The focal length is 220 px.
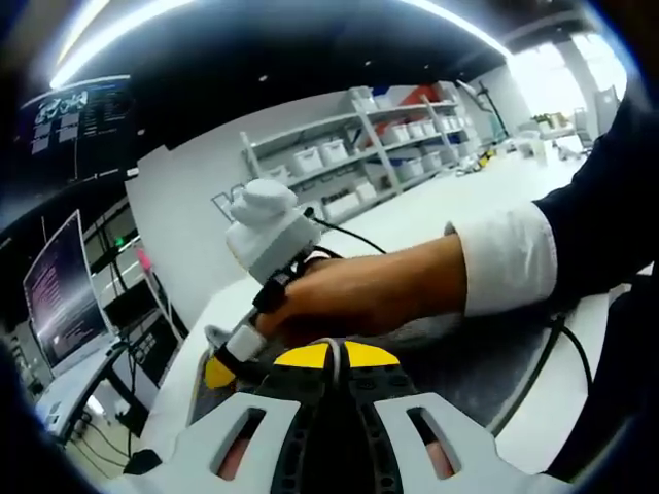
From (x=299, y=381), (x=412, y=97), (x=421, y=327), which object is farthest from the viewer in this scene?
(x=412, y=97)

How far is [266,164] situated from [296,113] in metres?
0.966

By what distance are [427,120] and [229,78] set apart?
3.116 m

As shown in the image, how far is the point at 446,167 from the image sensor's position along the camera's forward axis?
9.956ft

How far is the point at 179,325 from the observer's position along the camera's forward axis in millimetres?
2101

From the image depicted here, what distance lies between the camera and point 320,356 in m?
0.092

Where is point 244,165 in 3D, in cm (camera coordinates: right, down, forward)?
(-117.5, -106.8, 260.2)

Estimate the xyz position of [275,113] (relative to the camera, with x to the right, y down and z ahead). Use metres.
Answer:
(-0.840, -1.924, 2.697)

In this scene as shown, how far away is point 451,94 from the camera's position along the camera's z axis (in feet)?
11.596

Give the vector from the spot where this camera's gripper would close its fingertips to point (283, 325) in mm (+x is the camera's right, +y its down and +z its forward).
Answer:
(-34, 9, 29)

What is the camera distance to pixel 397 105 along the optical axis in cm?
351.6

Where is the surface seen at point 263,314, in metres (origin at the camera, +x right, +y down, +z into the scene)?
(-0.052, 0.051, 0.150)

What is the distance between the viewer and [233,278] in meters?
2.572

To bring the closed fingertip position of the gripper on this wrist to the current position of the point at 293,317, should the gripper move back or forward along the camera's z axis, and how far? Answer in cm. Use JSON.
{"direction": "forward", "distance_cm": 2.5}

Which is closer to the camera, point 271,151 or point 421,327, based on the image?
point 421,327

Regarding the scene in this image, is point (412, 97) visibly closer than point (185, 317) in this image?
No

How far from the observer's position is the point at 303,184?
291.0 cm

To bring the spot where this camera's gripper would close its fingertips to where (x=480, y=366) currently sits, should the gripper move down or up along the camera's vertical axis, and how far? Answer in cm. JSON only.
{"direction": "down", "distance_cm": 4.2}

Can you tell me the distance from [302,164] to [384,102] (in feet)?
5.762

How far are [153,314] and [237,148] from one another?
2339 millimetres

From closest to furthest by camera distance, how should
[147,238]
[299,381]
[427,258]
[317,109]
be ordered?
[299,381], [427,258], [147,238], [317,109]

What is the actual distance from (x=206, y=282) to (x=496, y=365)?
9.542ft

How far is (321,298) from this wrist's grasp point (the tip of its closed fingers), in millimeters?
23

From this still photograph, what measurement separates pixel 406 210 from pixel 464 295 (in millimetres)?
726

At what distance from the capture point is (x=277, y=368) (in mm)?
80

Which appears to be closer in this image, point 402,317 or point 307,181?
point 402,317

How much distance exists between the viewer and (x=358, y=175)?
10.557ft
